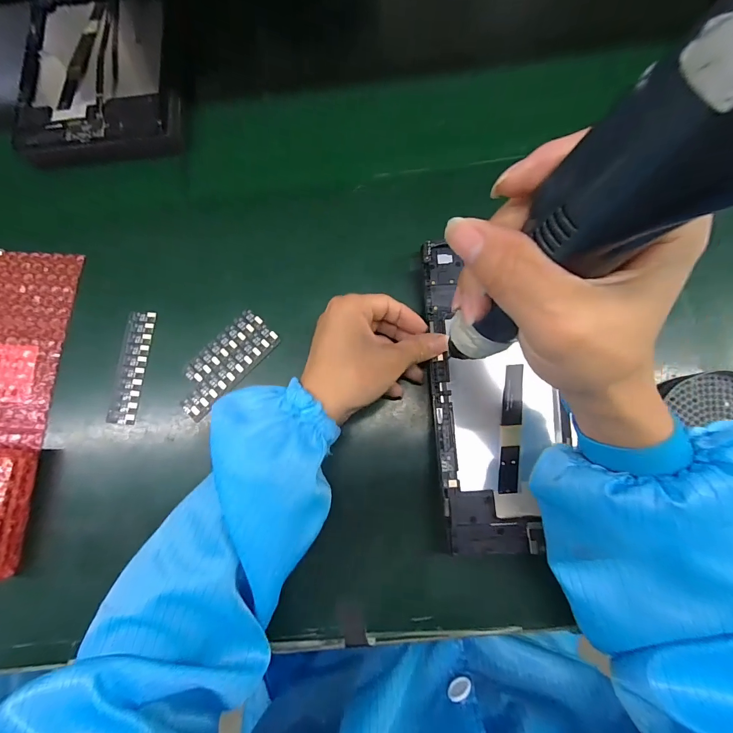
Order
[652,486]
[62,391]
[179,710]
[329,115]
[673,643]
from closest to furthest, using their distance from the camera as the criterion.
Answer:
[652,486], [673,643], [179,710], [62,391], [329,115]

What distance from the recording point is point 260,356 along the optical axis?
12.53 inches

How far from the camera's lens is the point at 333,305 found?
26.2 centimetres

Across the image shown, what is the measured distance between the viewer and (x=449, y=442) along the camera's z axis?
0.277 metres

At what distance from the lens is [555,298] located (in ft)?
0.421

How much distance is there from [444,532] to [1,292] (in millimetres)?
436

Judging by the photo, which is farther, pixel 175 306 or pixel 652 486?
pixel 175 306

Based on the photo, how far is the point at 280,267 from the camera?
0.378 meters

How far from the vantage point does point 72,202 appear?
34.4 cm

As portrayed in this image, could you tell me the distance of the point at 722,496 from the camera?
151mm

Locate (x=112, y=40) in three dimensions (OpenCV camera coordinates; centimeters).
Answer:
(-26.1, -33.5, 37.9)

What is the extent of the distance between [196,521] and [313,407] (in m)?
0.099

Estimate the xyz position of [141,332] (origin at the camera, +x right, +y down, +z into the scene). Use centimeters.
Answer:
(-19.9, -3.0, 32.6)

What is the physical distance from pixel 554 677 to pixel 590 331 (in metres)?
0.346

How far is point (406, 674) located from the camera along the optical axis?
0.290m

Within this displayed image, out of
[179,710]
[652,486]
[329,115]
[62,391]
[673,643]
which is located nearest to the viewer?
[652,486]

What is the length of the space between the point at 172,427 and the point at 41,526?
0.135 meters

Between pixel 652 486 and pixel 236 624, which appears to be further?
pixel 236 624

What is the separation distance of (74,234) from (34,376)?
13.4 centimetres

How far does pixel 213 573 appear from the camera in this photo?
21.4 centimetres

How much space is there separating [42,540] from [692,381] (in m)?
0.538

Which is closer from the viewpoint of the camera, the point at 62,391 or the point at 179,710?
the point at 179,710

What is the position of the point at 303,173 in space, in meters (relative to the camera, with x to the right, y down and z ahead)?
(-0.064, -0.196, 0.375)
